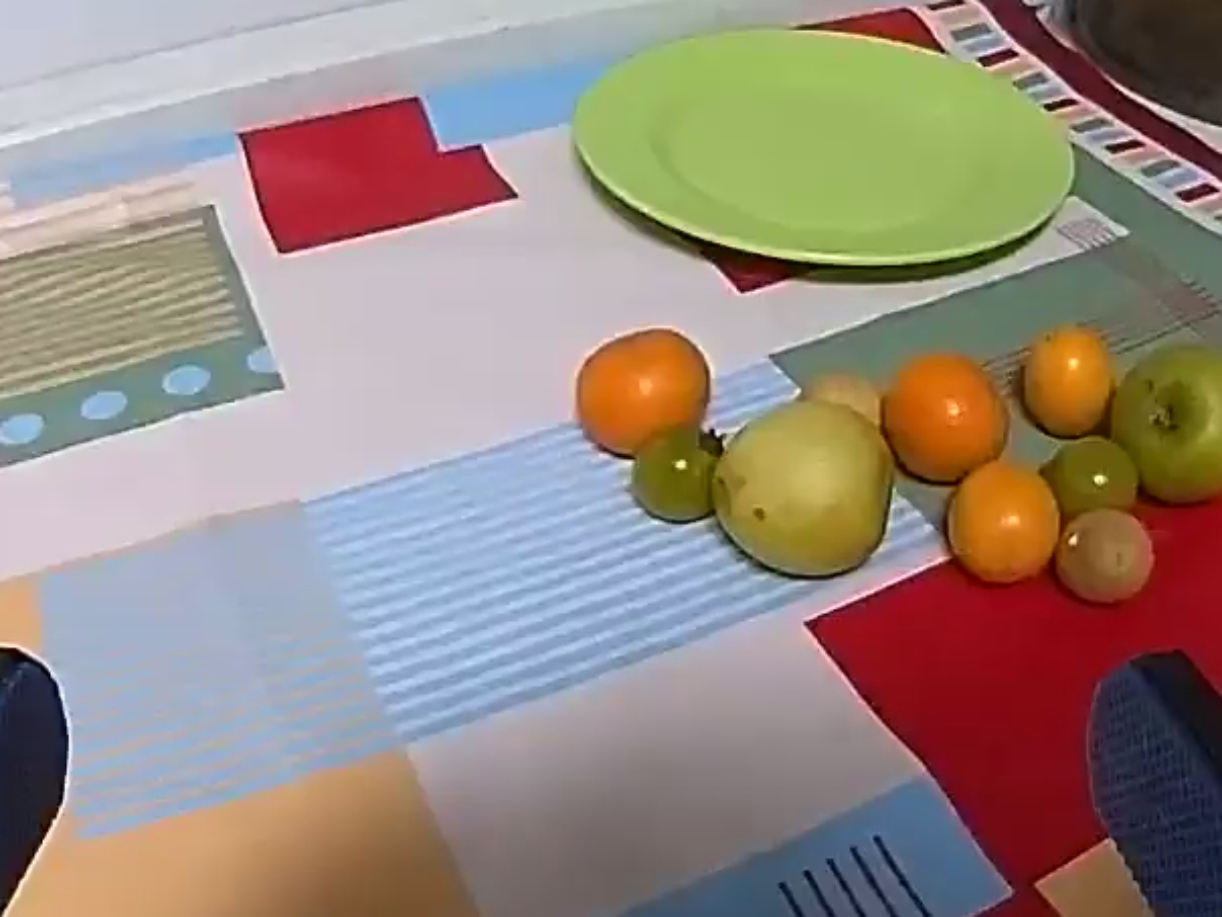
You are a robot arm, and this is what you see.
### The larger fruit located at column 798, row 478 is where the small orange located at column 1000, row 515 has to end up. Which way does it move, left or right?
left

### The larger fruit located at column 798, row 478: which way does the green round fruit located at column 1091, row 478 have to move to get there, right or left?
left

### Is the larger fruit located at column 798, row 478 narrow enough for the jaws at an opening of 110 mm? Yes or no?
Yes.

